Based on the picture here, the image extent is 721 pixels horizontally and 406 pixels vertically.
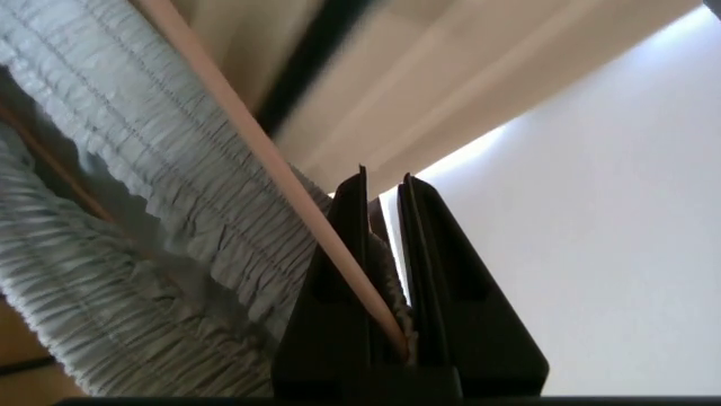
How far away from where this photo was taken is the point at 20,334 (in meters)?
0.74

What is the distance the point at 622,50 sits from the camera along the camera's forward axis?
779mm

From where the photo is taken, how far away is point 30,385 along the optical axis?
0.74 metres

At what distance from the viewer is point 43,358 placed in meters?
0.76
